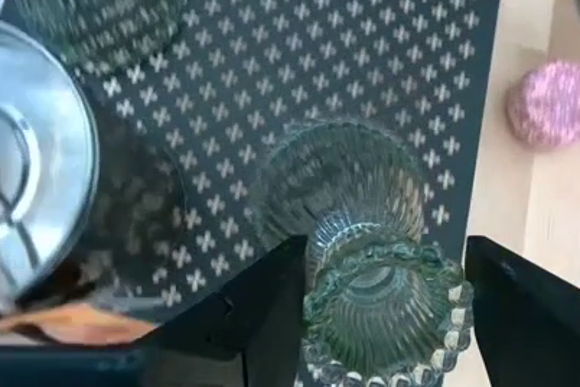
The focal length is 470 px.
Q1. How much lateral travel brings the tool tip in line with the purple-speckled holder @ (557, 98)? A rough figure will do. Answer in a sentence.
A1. Relative to the jaws, the side-to-side position of the purple-speckled holder @ (557, 98) is 142 mm right.

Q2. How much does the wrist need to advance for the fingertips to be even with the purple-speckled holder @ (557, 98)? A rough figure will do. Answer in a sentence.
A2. Depth-wise, along the approach, the purple-speckled holder @ (557, 98) lies in front of the fingers by 233 mm.

